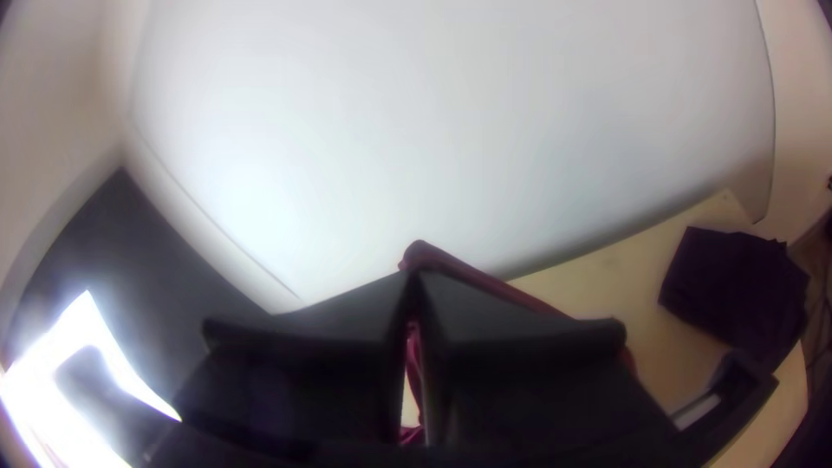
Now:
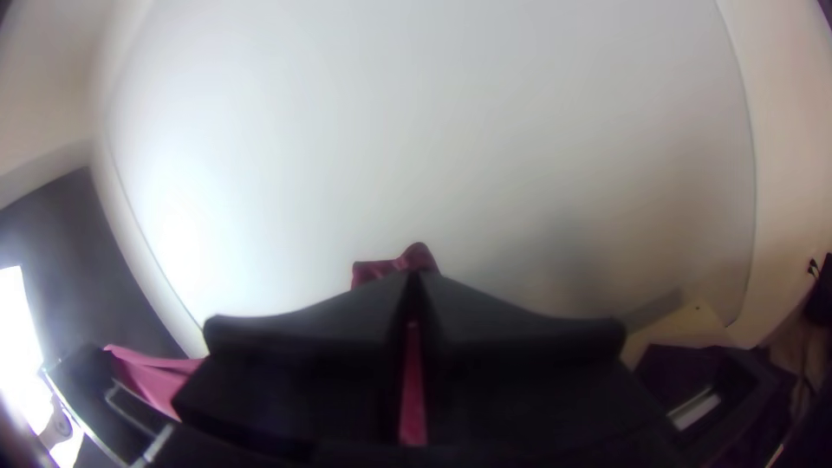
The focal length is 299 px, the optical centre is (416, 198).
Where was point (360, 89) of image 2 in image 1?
[408, 18]
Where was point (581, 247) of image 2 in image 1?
[625, 138]
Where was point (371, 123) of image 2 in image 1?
[425, 46]
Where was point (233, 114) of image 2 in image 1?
[279, 65]
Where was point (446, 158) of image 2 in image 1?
[500, 68]
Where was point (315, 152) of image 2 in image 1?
[374, 80]
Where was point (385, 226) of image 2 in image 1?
[452, 135]
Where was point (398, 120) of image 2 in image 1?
[450, 40]
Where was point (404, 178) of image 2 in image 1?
[464, 90]
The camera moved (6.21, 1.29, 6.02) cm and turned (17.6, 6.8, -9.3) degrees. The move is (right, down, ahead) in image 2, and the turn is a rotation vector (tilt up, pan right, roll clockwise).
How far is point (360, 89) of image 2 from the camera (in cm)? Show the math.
Same point in image 1: (408, 18)
Lens distortion: too large to triangulate
Estimated depth ≈ 46.9 cm
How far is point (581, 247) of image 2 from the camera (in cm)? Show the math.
Same point in image 1: (625, 138)
Lens distortion: too large to triangulate
Estimated depth ≈ 46.6 cm
